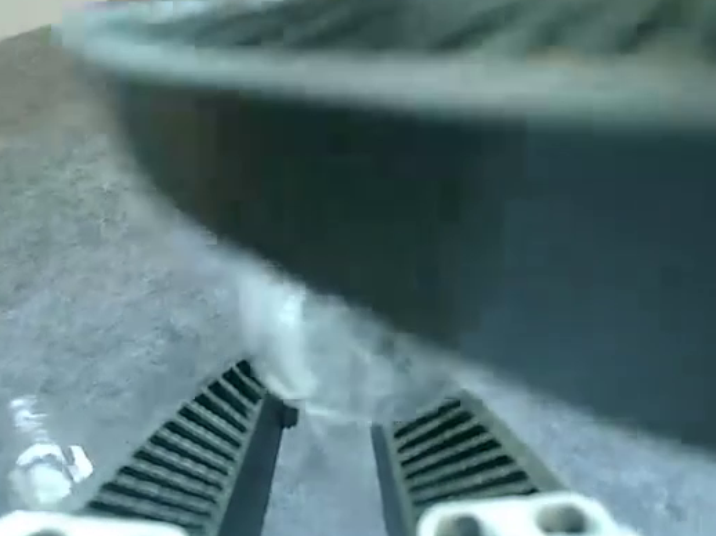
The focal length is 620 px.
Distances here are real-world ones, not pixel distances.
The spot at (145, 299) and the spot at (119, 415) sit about 5.6 centimeters from each other.
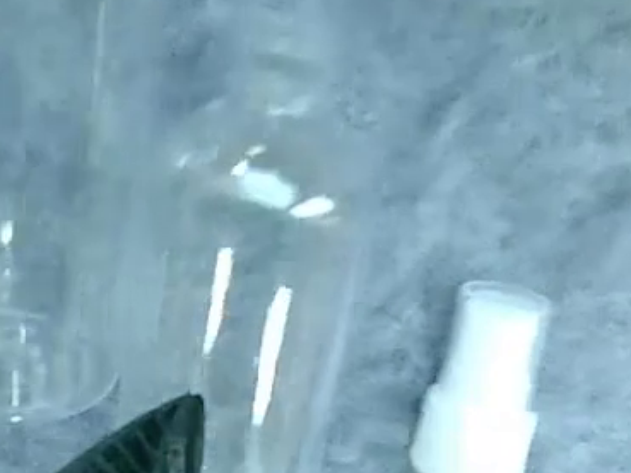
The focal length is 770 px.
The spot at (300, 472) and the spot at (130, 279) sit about 6.0 centimeters from each other.
